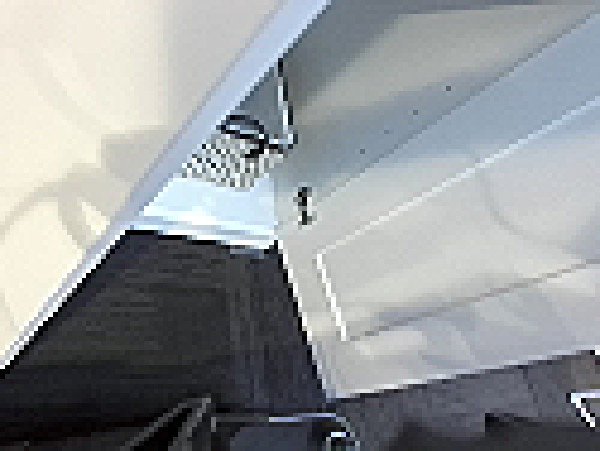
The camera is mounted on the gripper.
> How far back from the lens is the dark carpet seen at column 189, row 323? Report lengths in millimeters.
884 mm
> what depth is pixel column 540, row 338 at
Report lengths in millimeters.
634 mm
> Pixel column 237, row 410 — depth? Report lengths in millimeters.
871 mm
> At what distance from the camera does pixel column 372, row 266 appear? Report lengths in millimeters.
846 mm
